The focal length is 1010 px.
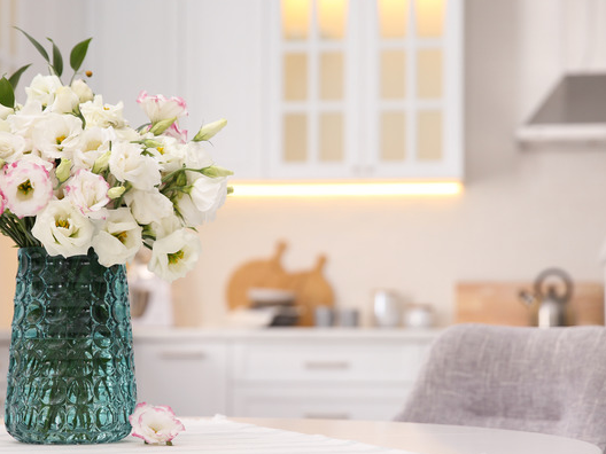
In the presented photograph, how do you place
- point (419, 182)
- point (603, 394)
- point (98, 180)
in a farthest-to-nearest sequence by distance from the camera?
point (419, 182), point (603, 394), point (98, 180)

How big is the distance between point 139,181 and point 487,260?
3.26m

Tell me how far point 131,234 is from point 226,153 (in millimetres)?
3014

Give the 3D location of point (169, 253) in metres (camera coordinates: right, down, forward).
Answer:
(-0.16, 0.03, 1.19)

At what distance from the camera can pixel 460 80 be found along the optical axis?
4039 mm

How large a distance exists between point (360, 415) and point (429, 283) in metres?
0.78

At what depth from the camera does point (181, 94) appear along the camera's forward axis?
423cm

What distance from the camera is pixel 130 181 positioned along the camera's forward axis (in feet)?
3.77

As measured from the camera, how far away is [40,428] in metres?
1.20

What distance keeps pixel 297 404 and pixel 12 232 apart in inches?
105

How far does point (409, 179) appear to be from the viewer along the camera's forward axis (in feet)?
13.3

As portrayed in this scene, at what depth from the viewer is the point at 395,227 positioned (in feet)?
14.2

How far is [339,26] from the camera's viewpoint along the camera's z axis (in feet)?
13.7

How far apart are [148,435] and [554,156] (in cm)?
330

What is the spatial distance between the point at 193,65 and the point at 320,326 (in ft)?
3.98

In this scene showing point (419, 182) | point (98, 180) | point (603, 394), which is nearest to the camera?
point (98, 180)

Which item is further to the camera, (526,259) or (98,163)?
(526,259)

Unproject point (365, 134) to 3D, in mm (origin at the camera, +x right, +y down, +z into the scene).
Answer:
(255, -376, 4102)

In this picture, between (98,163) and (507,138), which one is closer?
(98,163)

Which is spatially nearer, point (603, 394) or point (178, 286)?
point (603, 394)

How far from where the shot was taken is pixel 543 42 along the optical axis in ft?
14.0

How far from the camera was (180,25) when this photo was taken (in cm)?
428

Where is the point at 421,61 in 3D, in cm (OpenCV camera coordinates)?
(48, -67, 409)
